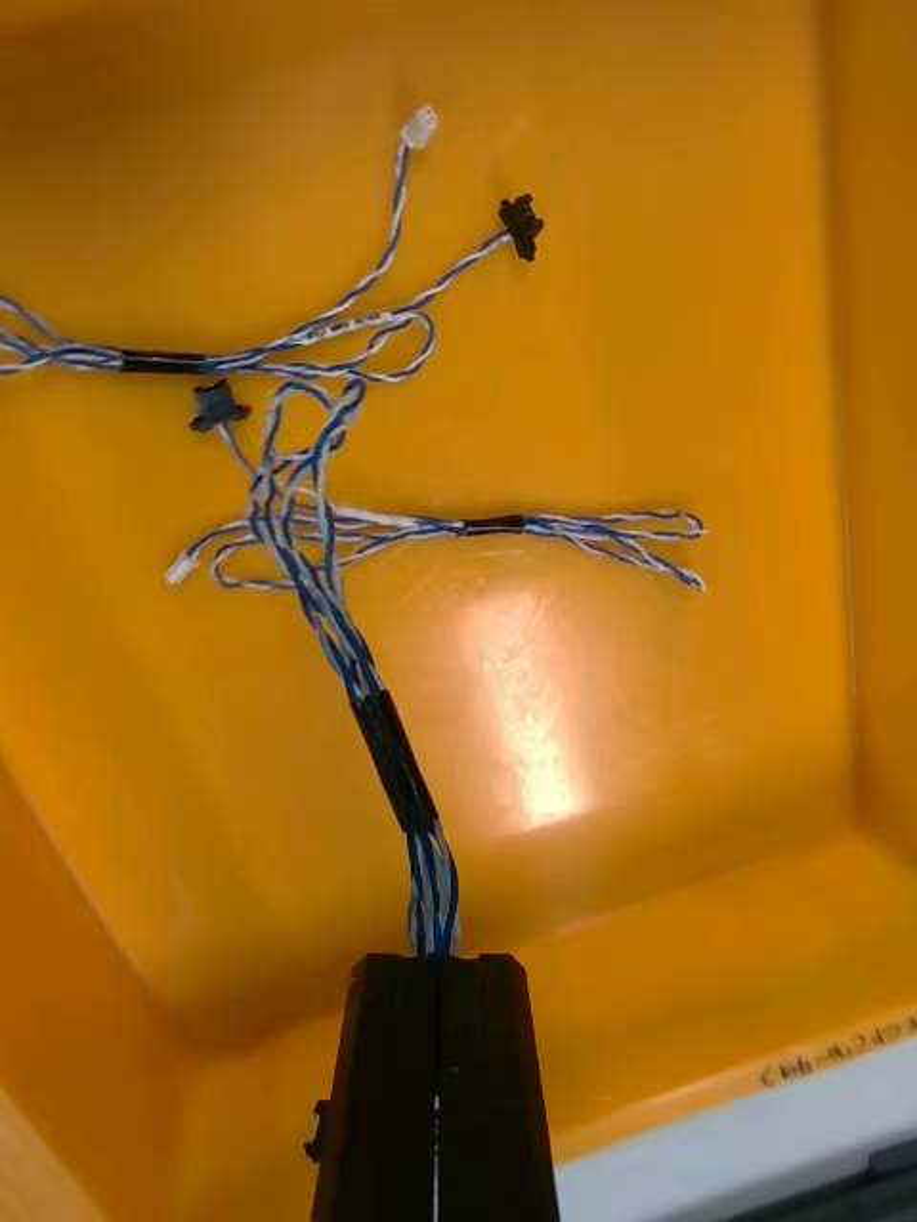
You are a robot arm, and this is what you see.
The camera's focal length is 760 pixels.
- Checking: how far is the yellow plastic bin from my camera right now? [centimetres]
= 27.1
